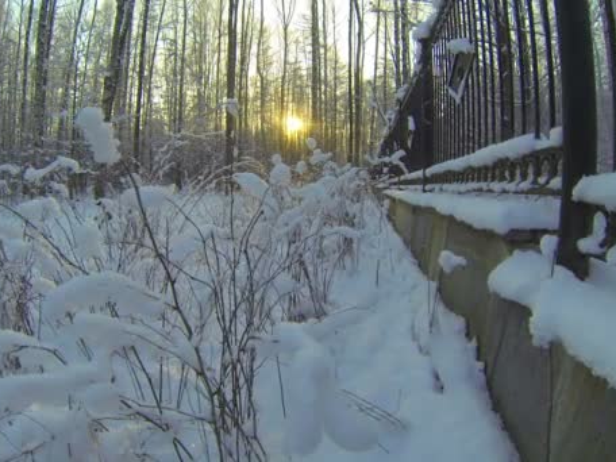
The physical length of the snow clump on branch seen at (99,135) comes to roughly 0.5 ft.
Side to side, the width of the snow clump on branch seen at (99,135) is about 0.2 ft.
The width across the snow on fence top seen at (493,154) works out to 0.3 ft.
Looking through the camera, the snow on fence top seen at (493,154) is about 9.0 ft away.
